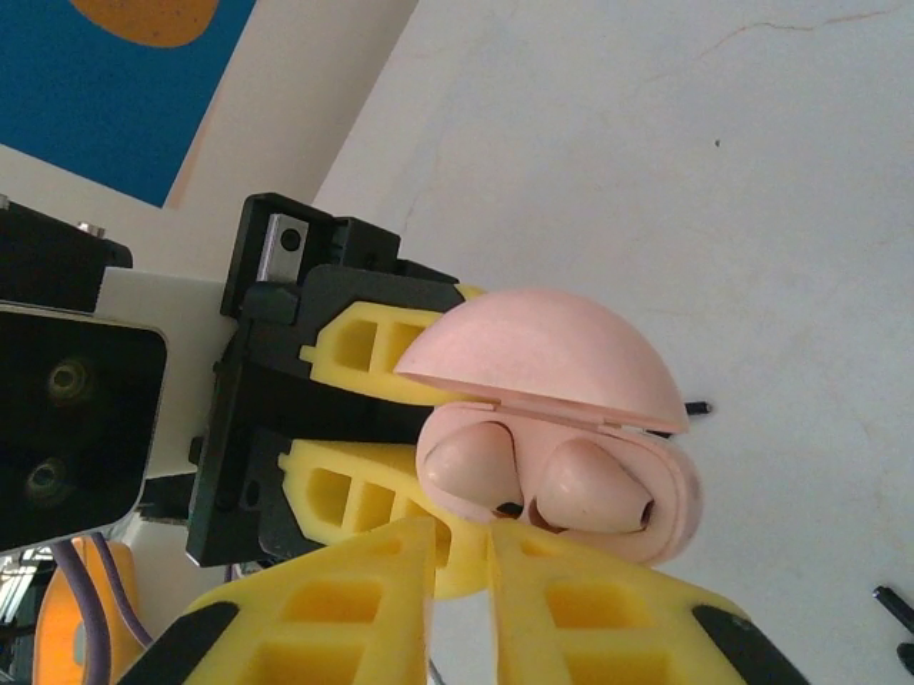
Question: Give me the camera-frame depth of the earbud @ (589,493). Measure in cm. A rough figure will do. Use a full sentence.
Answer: The distance from the camera to the earbud @ (589,493) is 8 cm.

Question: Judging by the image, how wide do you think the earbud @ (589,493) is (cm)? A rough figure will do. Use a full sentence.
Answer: To grasp the earbud @ (589,493), the gripper must open about 1 cm.

